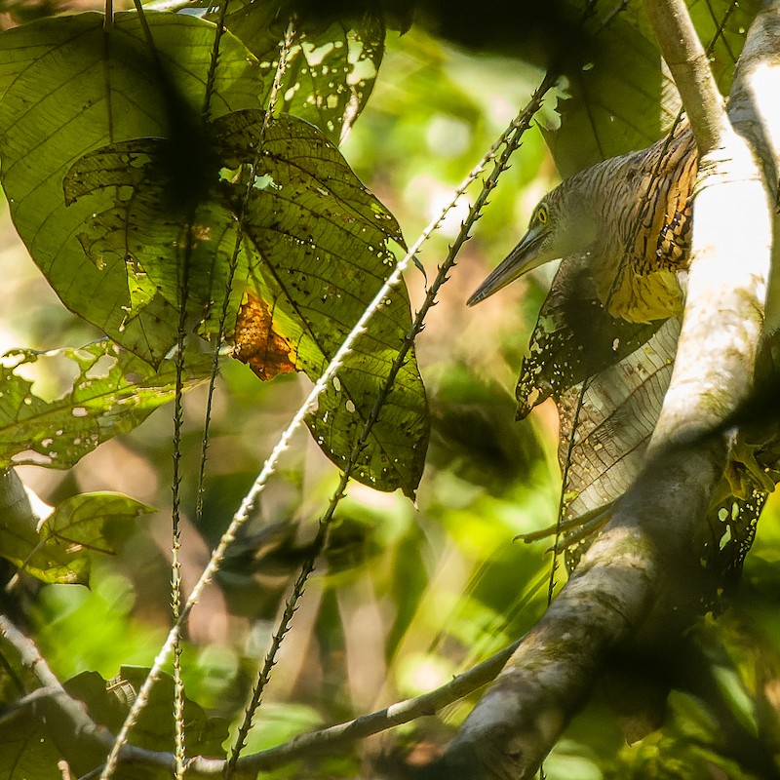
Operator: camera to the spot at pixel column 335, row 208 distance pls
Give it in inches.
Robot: About 47.5 in.
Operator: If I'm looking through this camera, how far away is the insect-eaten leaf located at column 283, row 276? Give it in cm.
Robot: About 122.5 cm.
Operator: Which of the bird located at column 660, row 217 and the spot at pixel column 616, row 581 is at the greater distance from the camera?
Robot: The bird located at column 660, row 217.
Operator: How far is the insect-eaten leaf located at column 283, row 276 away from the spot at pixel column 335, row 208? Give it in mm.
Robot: About 70 mm.
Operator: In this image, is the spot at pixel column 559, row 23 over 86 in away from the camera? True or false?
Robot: False.
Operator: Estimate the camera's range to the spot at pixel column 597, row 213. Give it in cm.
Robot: About 151.2 cm.
